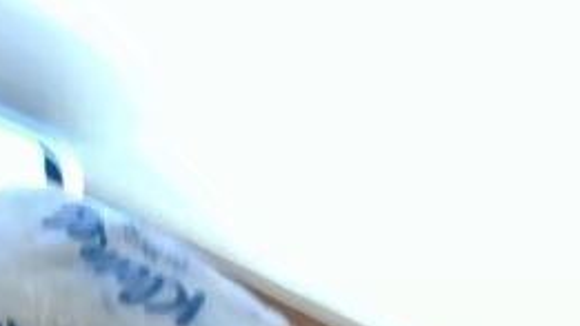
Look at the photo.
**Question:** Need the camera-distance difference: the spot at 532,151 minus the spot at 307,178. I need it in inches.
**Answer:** -2.3

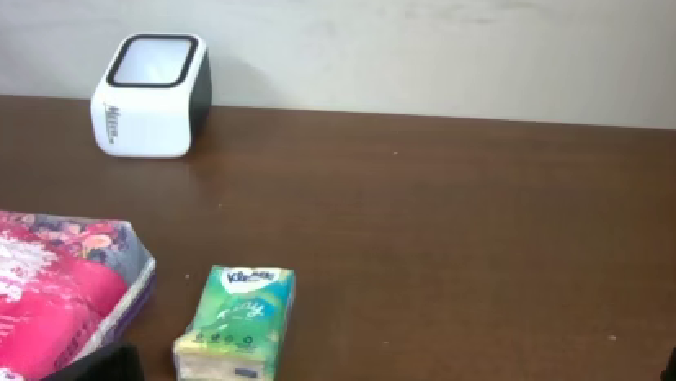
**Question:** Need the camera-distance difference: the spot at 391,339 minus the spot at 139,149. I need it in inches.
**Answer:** -8.0

